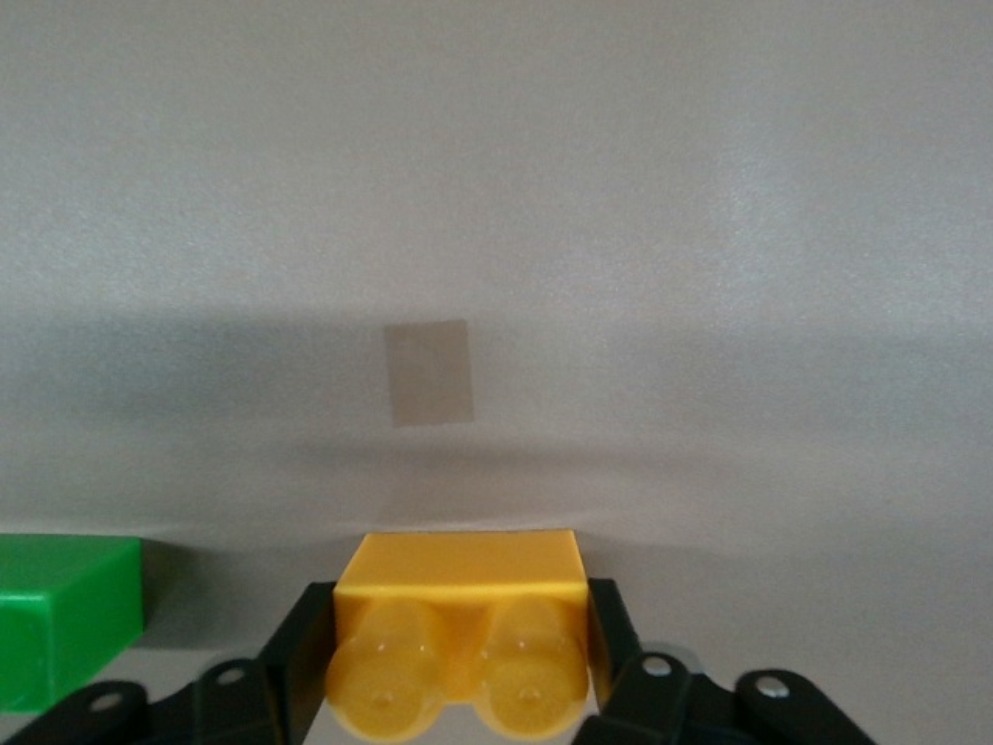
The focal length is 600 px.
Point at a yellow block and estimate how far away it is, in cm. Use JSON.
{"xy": [446, 616], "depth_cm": 14.3}
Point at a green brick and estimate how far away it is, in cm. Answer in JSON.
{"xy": [70, 589], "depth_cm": 15.0}
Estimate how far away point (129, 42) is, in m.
0.166
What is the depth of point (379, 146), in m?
0.170
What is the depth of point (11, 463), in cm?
17.7
